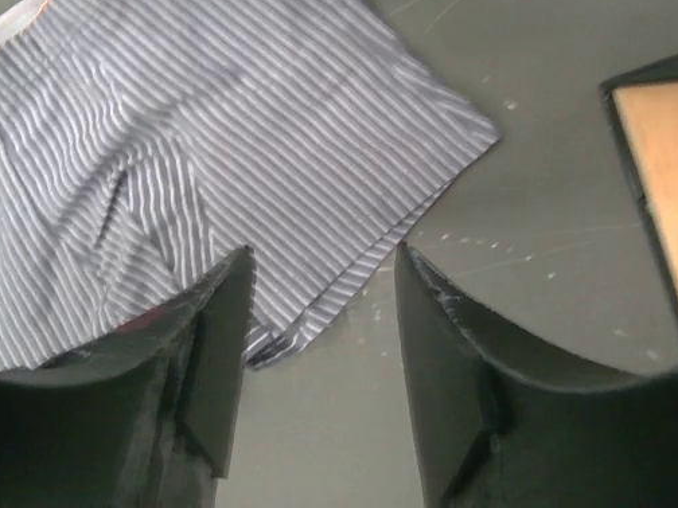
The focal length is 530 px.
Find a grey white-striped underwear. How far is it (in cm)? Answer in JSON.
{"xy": [205, 97], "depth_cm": 30.5}
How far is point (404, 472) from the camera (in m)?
0.325
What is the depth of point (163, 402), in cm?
7.0
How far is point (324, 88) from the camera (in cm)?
29.6
